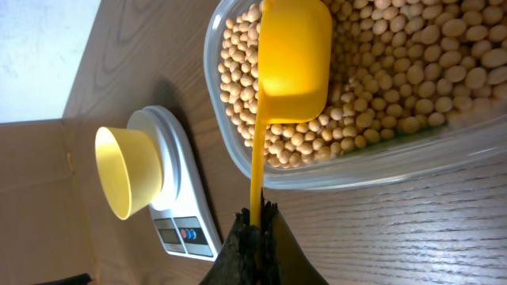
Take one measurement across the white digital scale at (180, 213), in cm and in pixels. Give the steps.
True size ≈ 21.6 cm
Opposite edges: (147, 107), (195, 258)
Apparent size = √((195 - 147)² + (258 - 107)²) = 158 px
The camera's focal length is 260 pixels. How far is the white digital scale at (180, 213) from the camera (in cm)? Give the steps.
Depth = focal length · true size / apparent size = 260 · 21.6 / 158 = 35.5 cm
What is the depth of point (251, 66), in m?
0.153
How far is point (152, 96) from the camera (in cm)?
39.4
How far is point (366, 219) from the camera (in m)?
0.187
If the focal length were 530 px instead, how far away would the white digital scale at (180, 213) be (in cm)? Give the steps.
Depth = focal length · true size / apparent size = 530 · 21.6 / 158 = 72.5 cm
